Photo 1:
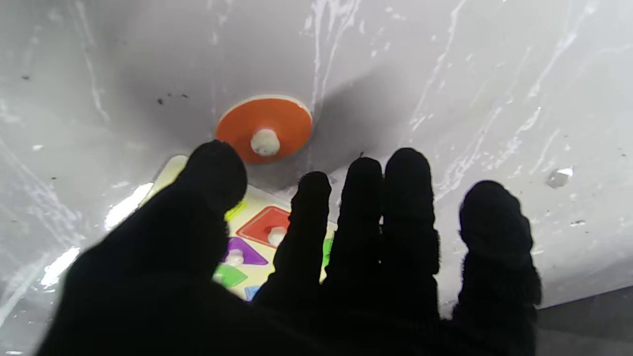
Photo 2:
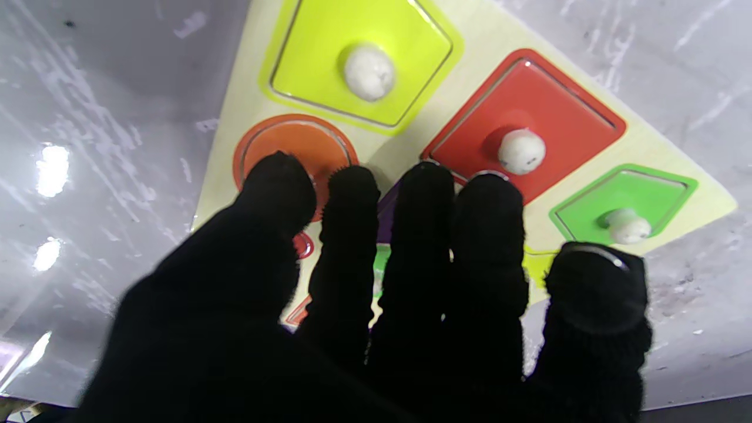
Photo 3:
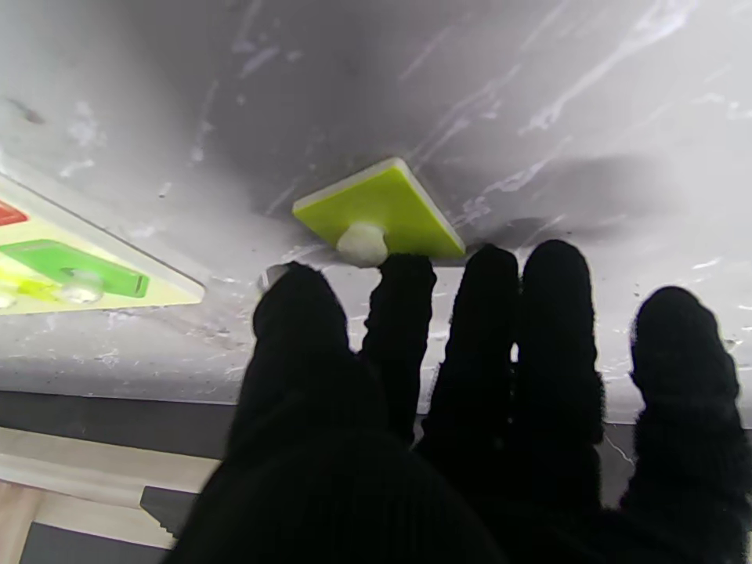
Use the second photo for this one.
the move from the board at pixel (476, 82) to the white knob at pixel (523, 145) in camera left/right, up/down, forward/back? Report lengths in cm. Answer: 1.6 to the right; 1.8 down; 0.4 forward
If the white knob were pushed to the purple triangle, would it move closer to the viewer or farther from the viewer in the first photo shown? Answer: farther
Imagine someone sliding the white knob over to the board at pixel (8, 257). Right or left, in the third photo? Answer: left
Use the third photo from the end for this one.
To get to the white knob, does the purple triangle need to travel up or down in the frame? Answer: up
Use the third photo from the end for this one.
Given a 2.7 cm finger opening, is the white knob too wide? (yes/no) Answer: No.
